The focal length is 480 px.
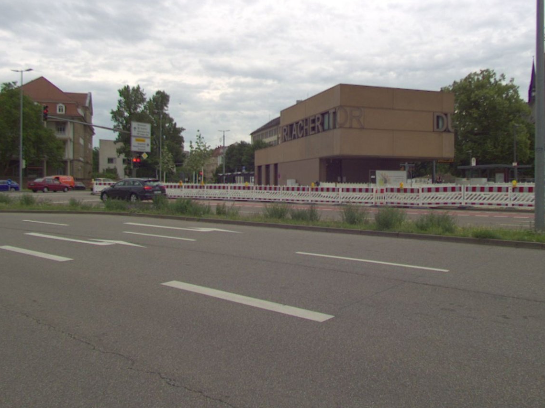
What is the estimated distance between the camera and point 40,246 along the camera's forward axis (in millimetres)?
10964

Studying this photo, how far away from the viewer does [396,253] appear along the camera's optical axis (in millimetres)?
8989

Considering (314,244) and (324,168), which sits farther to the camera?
(324,168)

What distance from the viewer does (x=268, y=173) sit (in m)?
48.5

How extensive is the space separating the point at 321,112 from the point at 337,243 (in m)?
24.9

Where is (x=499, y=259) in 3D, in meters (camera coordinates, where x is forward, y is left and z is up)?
(8.14, -3.89, -0.92)

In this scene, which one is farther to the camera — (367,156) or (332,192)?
(367,156)

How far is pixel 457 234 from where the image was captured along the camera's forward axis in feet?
35.0

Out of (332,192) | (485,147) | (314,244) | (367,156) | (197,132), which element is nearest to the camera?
(314,244)

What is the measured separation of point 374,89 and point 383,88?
720mm

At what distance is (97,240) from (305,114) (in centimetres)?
2742

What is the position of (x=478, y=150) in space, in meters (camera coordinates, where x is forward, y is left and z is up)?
(78.77, -34.49, 8.68)

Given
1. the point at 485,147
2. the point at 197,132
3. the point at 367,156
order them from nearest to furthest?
the point at 367,156 < the point at 197,132 < the point at 485,147

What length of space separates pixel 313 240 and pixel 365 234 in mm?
1391

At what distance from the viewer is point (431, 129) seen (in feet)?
109

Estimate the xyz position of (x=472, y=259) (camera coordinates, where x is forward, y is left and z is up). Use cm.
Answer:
(805, -339, -91)

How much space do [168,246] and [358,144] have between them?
23236 mm

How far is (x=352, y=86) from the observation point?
31.4m

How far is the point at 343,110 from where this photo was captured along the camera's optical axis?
3137cm

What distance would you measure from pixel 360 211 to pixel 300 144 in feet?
80.4

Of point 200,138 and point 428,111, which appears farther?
point 200,138

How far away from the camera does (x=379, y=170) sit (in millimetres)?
36231

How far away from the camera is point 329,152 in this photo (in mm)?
32940
